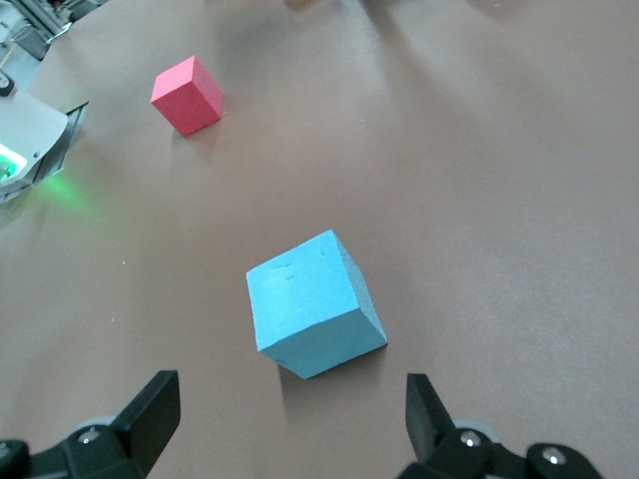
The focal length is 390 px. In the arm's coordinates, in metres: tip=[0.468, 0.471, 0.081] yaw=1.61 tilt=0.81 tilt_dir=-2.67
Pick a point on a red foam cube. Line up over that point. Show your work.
Red foam cube: at (187, 95)
Spot straight below the gripper: (361, 415)
Offset right in the picture: about -0.174 m
Offset up in the picture: about 0.355 m
Picture right, in the arm's axes = (cos(yaw), sin(yaw)) = (cos(1.61), sin(1.61)) = (-0.039, 0.999)
Picture up, in the arm's axes = (-sin(yaw), cos(yaw)) = (-0.999, -0.039)
Move = offset right * picture right + offset up * picture up = -0.174 * (-0.039, 0.999) + 0.355 * (-0.999, -0.039) = (-0.348, -0.188) m
Goal = tip + move = (0.468, 0.471) + (-0.348, -0.188) = (0.120, 0.283) m
Distance to move = sqrt((-0.348)^2 + (-0.188)^2) = 0.396 m
Lined up to begin with (within 0.02 m)? 0.396 >= 0.02, so no
